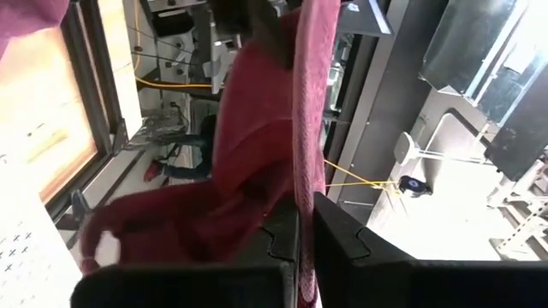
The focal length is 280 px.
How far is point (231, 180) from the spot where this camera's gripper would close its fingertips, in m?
0.050

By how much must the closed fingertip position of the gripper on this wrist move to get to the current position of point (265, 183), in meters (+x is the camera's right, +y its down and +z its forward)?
(-0.017, -0.004, 0.030)

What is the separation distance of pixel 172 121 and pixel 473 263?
8.342 ft

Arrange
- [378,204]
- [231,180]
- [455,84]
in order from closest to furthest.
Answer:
[231,180] → [455,84] → [378,204]

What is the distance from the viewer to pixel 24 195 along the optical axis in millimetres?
211

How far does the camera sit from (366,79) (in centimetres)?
342.5

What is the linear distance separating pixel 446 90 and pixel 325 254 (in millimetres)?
2988

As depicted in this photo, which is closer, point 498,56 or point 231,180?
point 231,180

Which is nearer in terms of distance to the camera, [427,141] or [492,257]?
[492,257]

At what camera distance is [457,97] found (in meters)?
2.959

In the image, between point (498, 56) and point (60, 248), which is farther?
point (498, 56)

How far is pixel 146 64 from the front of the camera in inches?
105.72

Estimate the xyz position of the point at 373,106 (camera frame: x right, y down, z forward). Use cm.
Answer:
(121.3, -62.2, 356.8)

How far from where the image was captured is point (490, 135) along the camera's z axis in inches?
95.10

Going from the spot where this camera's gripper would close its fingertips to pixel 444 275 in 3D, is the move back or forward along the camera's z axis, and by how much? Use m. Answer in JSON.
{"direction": "back", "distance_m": 0.074}

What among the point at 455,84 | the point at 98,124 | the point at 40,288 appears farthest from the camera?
the point at 455,84

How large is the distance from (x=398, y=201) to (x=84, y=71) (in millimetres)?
3890

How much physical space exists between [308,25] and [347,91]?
367.6cm

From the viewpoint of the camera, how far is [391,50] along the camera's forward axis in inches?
126.43

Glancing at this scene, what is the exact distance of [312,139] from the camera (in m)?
0.093

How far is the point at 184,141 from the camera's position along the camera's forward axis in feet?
8.926

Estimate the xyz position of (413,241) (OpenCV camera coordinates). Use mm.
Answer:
(1589, 1032, 3285)

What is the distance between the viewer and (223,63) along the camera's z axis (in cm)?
95.9

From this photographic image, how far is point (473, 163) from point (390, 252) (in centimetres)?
302.8

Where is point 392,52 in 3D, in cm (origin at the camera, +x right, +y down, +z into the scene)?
(131.8, -119.2, 322.1)

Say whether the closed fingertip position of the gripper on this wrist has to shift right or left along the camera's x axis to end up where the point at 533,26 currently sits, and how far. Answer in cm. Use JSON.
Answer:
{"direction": "right", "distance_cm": 164.6}

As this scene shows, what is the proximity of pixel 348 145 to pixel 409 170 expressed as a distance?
86.4cm
